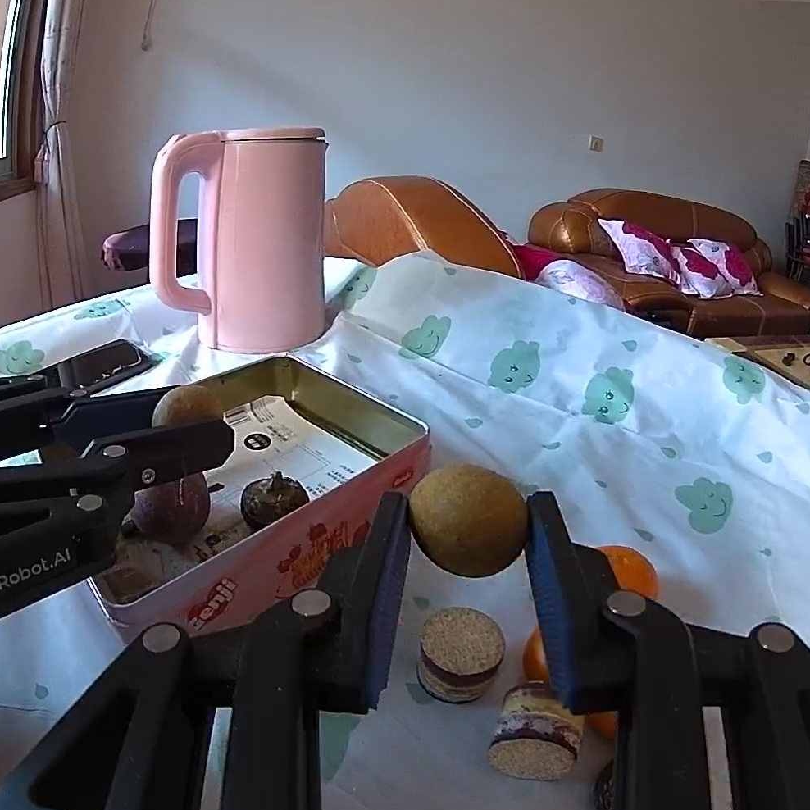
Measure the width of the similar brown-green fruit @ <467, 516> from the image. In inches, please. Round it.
1 in
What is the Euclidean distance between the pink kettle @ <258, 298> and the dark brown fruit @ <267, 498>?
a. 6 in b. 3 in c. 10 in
c.
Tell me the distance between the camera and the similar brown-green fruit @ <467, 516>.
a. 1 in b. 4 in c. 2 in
b.
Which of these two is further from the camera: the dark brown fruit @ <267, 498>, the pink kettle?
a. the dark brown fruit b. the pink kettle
b.
